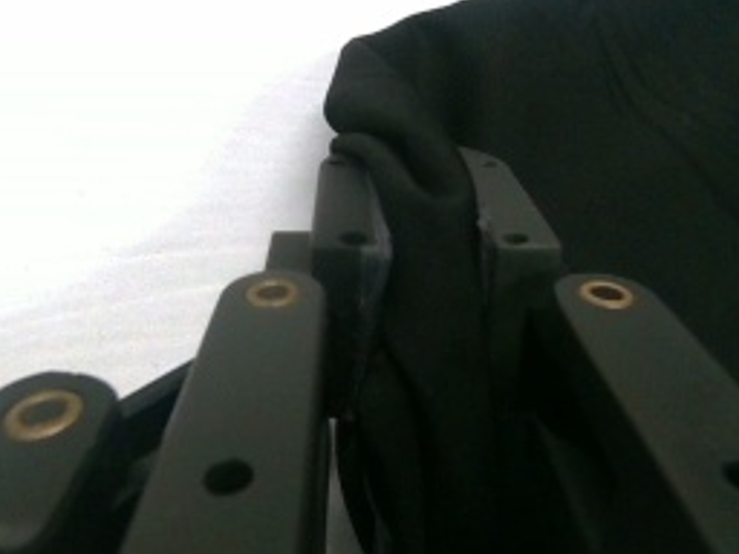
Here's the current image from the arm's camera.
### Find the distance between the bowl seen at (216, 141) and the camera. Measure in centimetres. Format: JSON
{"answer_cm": null}

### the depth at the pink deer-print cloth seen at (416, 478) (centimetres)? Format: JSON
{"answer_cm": null}

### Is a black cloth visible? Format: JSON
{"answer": true}

